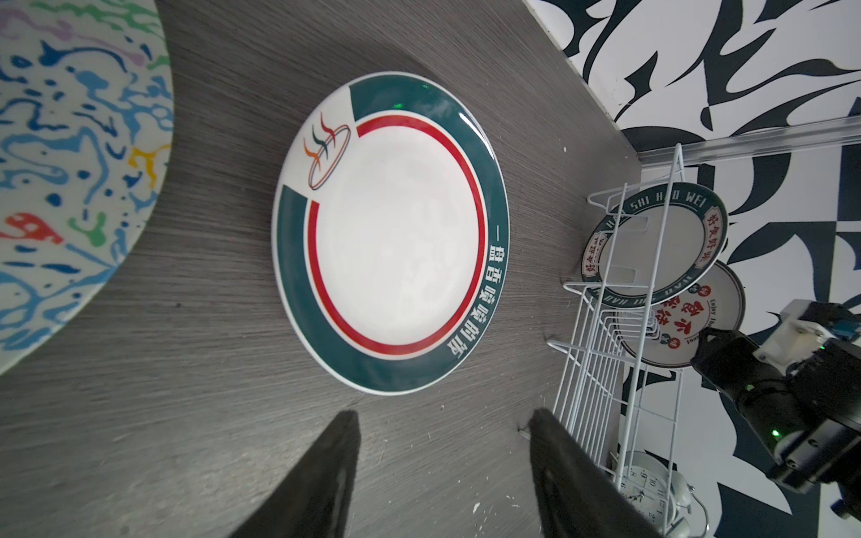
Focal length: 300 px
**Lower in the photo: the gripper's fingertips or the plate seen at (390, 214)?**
the gripper's fingertips

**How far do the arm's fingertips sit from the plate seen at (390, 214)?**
5.7 in

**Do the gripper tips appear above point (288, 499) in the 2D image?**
yes

